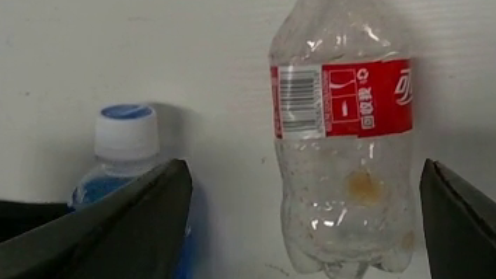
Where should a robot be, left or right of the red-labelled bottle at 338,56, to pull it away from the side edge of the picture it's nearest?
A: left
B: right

A

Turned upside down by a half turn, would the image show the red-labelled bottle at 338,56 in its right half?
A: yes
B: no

B

